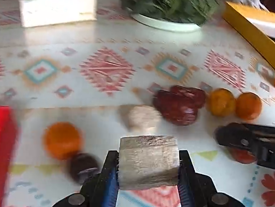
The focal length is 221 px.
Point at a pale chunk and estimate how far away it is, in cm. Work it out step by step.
Location: (149, 163)
Edges: (118, 162), (179, 162)
Size in the image = 179 - 118 = 61 px
Real size: about 3.1 cm
Depth = focal length * real size / size in the image = 221 * 3.1 / 61 = 11.2 cm
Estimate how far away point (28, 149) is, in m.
0.185
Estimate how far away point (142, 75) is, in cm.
29.3
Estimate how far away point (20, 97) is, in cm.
23.0
